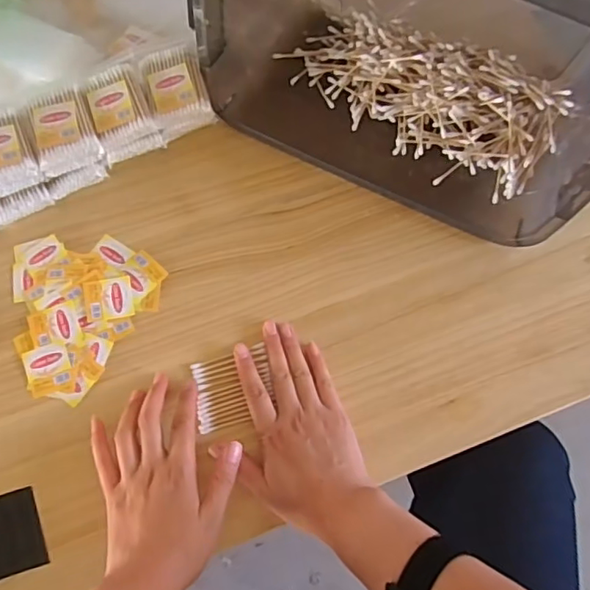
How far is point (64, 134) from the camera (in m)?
0.511
